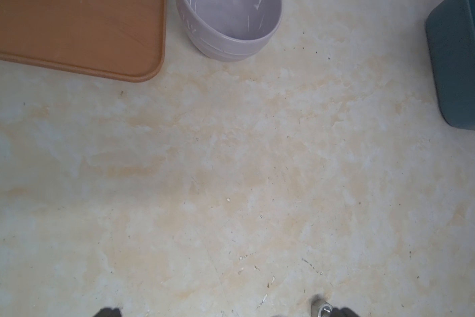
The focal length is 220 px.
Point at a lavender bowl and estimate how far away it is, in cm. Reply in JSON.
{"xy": [229, 5], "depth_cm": 26.5}
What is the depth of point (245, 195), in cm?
26.9
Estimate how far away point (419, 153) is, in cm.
37.6
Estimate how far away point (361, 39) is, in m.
0.37
